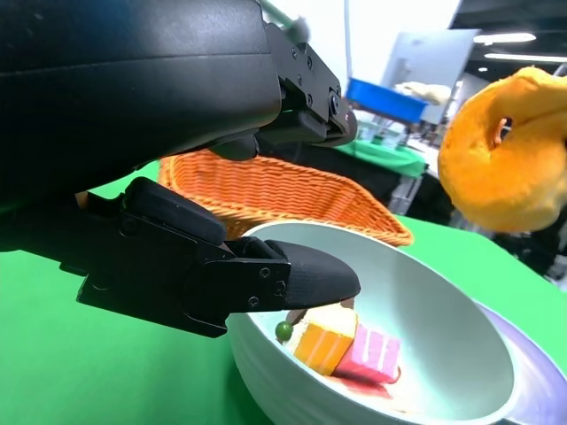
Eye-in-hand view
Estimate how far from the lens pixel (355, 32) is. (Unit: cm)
That's 170.8 centimeters.
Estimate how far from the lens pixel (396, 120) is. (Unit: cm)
That's 103.9 centimeters.
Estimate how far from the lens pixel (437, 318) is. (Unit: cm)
That's 29.8 centimeters.
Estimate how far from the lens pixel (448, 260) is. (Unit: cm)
That's 59.9 centimeters.
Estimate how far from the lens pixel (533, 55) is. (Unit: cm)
That's 429.2 centimeters.
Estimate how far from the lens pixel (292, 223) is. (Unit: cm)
That's 30.7 centimeters.
